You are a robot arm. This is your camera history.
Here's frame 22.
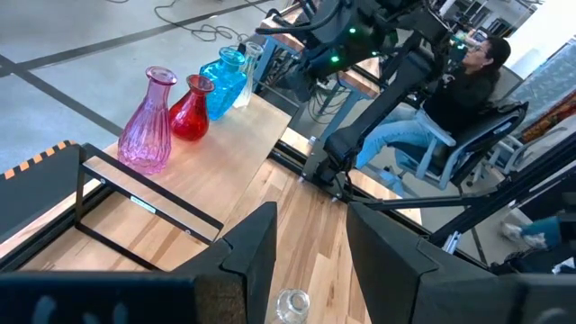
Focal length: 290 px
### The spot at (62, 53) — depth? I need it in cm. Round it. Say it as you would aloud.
one hundred ninety-six centimetres

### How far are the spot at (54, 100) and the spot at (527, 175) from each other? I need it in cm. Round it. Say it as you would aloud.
two hundred eighteen centimetres

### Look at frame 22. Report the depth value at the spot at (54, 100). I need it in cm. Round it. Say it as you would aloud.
one hundred sixty-six centimetres

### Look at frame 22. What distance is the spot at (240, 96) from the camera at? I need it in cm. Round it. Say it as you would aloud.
sixty-two centimetres

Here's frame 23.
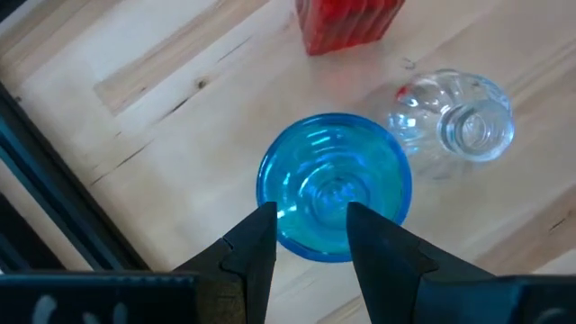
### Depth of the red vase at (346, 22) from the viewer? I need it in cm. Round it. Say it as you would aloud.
fifteen centimetres

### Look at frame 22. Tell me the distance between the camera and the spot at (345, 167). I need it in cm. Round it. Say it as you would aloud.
seventy-seven centimetres

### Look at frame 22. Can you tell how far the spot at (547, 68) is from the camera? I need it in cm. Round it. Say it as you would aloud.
four hundred fifty-three centimetres

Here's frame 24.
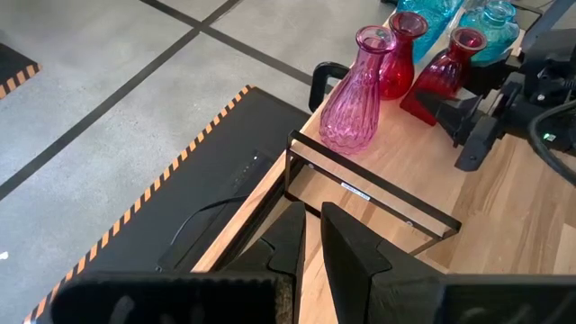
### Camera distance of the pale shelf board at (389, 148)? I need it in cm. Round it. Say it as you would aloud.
thirty-six centimetres

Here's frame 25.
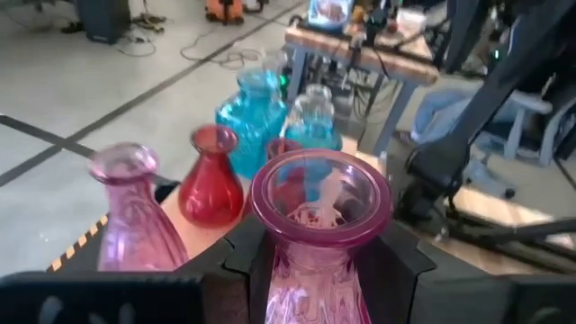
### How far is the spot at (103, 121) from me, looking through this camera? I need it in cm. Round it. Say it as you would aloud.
two hundred one centimetres

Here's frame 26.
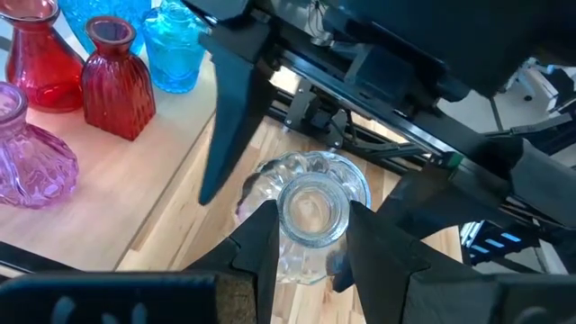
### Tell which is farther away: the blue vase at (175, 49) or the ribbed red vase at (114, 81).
the blue vase

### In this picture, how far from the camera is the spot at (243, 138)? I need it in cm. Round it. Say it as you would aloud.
fifteen centimetres

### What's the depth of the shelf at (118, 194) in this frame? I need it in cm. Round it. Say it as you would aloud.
twenty-seven centimetres

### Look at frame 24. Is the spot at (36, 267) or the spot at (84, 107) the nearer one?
the spot at (36, 267)

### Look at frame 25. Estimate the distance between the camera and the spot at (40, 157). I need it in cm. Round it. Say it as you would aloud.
one hundred sixty-five centimetres

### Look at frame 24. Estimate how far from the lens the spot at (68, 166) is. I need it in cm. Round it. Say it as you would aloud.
one hundred forty-six centimetres

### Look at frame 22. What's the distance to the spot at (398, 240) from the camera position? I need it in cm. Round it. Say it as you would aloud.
seven centimetres

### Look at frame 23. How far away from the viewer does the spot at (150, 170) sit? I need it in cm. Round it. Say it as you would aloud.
twenty-one centimetres

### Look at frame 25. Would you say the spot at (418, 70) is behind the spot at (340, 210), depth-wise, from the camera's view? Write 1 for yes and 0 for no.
1

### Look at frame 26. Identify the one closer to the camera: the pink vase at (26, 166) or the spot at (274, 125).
the pink vase at (26, 166)

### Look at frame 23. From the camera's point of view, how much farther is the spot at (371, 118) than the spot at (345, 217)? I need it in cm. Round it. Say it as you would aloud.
eight centimetres

